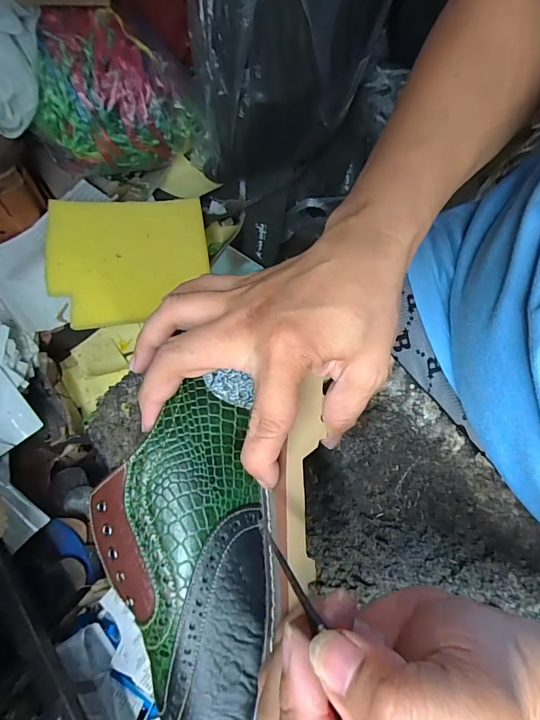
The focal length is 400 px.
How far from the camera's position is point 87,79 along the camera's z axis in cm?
60.7

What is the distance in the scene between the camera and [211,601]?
0.642 ft

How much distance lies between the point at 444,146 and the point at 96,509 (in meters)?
0.276

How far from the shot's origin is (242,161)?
0.749m

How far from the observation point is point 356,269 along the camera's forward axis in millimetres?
198

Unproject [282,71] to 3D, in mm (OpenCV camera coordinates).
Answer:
(19, -446, 612)

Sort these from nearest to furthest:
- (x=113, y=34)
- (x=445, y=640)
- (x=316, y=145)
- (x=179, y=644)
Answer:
(x=445, y=640) → (x=179, y=644) → (x=113, y=34) → (x=316, y=145)

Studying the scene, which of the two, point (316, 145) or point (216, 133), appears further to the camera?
point (316, 145)

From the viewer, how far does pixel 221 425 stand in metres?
0.221

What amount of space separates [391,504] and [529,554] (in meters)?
0.096

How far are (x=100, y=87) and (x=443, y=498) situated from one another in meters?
0.731

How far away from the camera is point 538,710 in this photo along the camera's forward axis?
5.77 inches

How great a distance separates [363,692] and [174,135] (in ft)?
2.606

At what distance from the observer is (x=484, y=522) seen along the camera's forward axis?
27.9 cm

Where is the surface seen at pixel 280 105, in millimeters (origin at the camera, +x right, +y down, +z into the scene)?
(18, -424, 660)

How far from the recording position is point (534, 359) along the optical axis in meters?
0.209

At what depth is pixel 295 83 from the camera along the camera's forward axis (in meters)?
0.630

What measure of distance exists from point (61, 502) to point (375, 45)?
0.992 metres

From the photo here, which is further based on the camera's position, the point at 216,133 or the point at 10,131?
the point at 216,133

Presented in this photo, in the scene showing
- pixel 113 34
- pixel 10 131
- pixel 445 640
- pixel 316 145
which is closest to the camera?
pixel 445 640

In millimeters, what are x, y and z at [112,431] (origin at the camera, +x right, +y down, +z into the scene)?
(-138, 63, 348)

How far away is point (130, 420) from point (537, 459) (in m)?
0.303

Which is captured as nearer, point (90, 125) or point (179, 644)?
point (179, 644)
